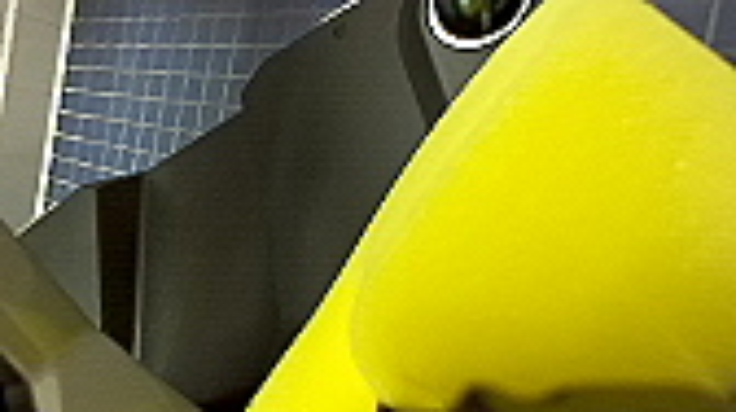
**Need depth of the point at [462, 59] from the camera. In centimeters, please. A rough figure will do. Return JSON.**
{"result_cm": 21}

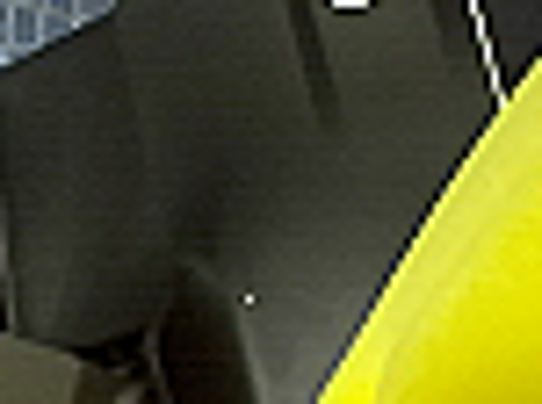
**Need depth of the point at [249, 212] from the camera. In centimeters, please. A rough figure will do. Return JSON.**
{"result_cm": 40}

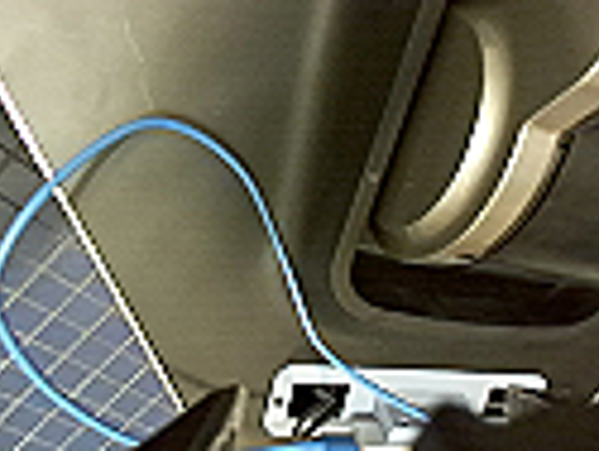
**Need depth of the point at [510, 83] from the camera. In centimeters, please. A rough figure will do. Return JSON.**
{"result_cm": 15}

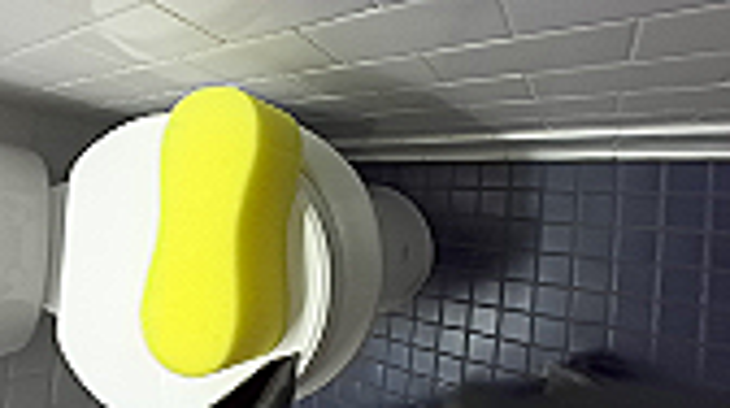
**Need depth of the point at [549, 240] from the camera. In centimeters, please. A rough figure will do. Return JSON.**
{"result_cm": 64}

